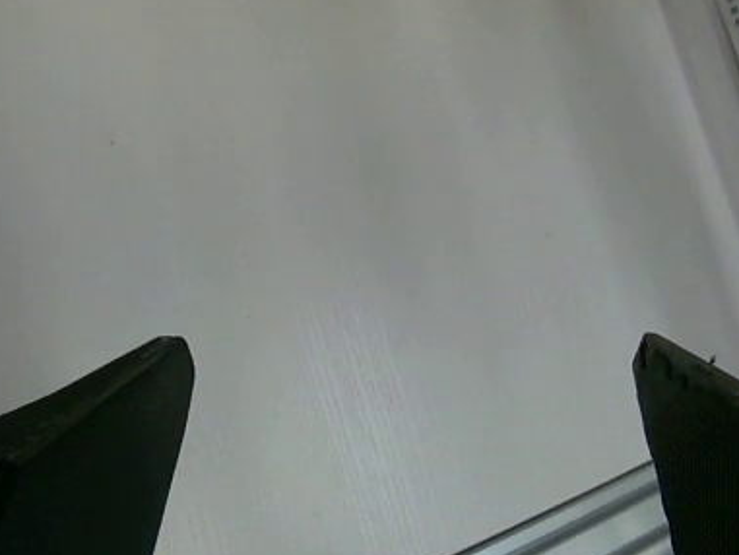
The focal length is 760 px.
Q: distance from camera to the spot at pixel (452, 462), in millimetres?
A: It's about 455 millimetres away.
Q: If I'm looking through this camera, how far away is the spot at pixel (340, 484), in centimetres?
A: Looks like 42.3 centimetres.
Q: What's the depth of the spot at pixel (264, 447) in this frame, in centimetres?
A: Roughly 40.9 centimetres.
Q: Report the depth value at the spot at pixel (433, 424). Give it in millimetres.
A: Roughly 453 millimetres from the viewpoint.
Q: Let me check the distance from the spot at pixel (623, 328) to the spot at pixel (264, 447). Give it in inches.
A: Roughly 10.5 inches.
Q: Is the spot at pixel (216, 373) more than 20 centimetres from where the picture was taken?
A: yes
